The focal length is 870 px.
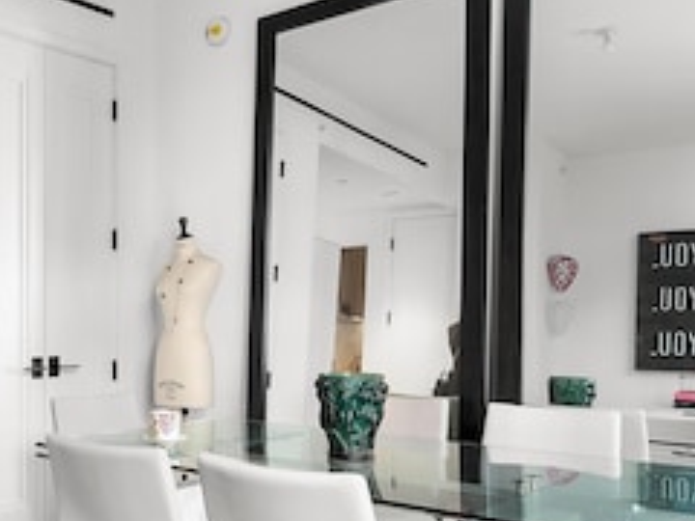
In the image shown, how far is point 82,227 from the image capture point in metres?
4.15

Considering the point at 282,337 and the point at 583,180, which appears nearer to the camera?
the point at 583,180

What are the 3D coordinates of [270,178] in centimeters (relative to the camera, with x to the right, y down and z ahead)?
(-38, -38, 415)

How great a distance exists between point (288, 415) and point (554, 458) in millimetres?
1511

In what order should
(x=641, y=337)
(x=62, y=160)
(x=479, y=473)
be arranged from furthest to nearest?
1. (x=62, y=160)
2. (x=641, y=337)
3. (x=479, y=473)

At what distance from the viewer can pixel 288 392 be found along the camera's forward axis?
4.05 metres

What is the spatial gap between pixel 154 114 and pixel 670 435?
9.24 ft

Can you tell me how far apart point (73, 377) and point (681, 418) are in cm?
251

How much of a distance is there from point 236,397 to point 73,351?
827 mm

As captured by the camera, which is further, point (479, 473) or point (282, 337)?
point (282, 337)

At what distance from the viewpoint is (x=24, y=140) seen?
3.85 metres

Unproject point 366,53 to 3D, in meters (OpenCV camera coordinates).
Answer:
(0.04, -0.88, 3.95)

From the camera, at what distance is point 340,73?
401cm

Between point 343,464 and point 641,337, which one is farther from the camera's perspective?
point 641,337

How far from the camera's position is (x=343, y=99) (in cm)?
402

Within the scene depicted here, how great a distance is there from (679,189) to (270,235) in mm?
1657

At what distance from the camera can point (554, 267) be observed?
3485 millimetres

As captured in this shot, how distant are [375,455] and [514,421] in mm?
624

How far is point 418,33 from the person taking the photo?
3.81 m

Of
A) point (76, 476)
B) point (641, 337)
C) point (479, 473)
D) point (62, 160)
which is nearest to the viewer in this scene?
point (76, 476)

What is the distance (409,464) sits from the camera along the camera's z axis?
265cm

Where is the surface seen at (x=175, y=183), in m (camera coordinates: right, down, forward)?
(-0.90, -0.40, 4.49)

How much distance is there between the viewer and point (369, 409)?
109 inches
